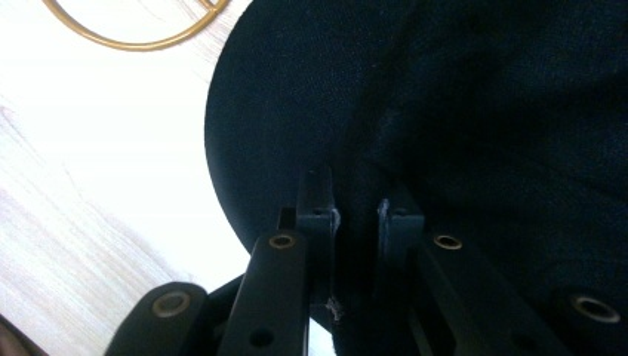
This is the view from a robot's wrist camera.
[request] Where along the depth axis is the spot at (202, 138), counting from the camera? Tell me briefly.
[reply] Around 9.4 in.
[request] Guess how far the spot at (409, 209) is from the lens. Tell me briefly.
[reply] Looks like 3.1 in.
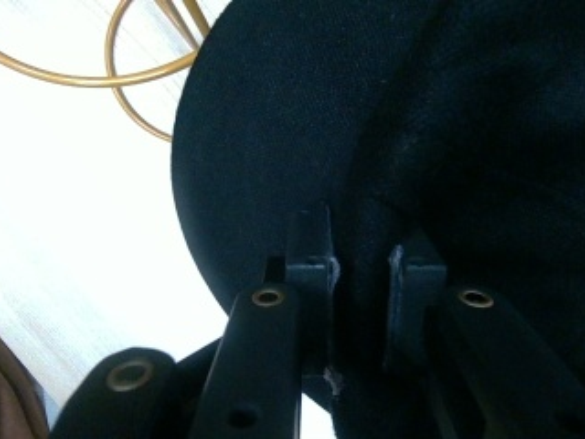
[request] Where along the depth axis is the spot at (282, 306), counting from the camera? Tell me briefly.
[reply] Around 2.9 in.
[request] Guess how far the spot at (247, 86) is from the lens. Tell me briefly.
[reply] Looks like 5.3 in.
